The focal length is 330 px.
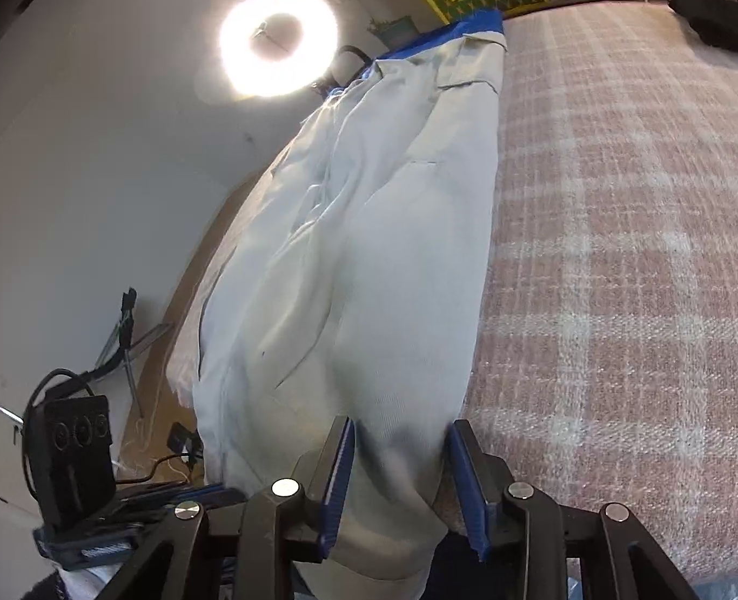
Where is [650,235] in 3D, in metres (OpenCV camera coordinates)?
(0.132, -0.036, 0.116)

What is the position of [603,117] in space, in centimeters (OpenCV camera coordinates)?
(15.7, -13.5, 16.5)

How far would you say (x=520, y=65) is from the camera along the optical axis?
27.3cm

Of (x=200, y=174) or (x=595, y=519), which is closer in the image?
(x=595, y=519)

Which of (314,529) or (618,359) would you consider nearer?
(314,529)

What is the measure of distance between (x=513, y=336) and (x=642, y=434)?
75 millimetres

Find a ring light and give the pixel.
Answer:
(279, 45)

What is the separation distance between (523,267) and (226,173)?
2.570 metres

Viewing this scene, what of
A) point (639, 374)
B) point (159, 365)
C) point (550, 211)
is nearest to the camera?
point (639, 374)

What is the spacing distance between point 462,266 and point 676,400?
0.117 meters

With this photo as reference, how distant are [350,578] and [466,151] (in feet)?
0.817

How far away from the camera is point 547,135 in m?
0.196

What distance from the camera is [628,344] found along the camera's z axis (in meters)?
0.105

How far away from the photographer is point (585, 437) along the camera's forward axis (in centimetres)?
10.1

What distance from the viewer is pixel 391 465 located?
0.121 meters

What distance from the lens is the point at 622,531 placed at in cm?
4.6

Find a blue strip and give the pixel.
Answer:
(473, 24)

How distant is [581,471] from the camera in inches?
3.73

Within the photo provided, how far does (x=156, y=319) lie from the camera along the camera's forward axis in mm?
1982
